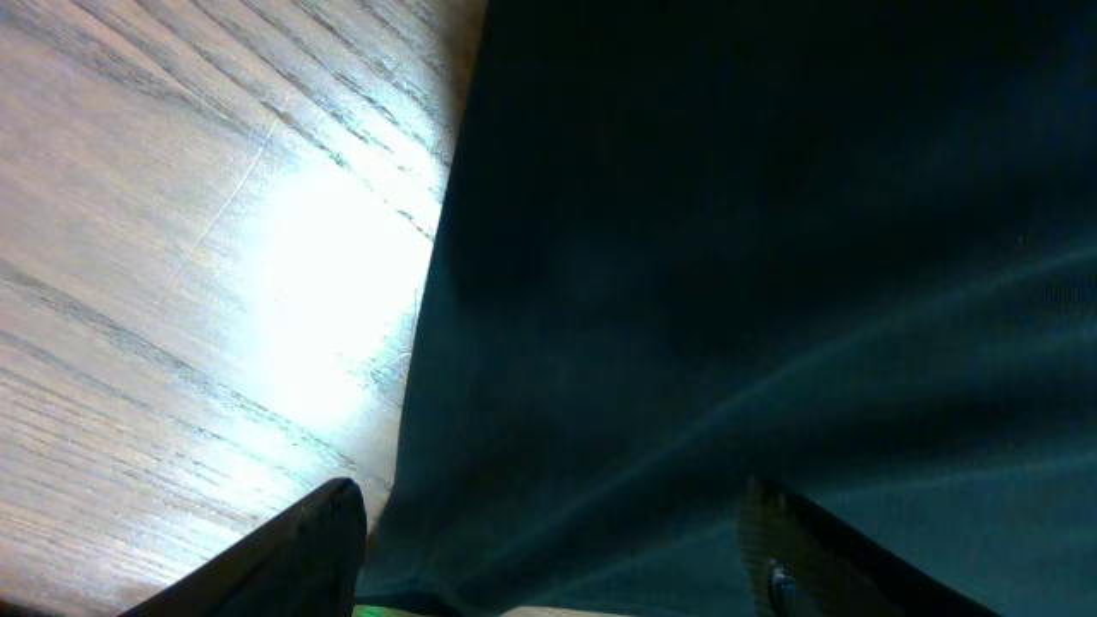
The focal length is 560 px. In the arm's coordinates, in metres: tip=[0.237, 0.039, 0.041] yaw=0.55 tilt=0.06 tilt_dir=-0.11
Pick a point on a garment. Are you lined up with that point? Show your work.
Garment: at (763, 280)
Going straight down, the gripper lands at: (539, 335)
Gap right in the image ≈ 0.055 m
Gap up in the image ≈ 0.017 m
Image right, in the arm's axes = (cos(yaw), sin(yaw)) = (cos(0.55), sin(0.55)) = (0.853, 0.523)
Image up, in the arm's axes = (-sin(yaw), cos(yaw)) = (-0.523, 0.853)
Move = gap right · image right + gap up · image up = 0.055 · (0.853, 0.523) + 0.017 · (-0.523, 0.853) = (0.038, 0.043) m
Goal = tip + move = (0.237, 0.039) + (0.038, 0.043) = (0.275, 0.082) m
Length of the move = √(0.038² + 0.043²) = 0.057 m
Lined up (within 0.02 m)? 0.057 ≥ 0.02, so no
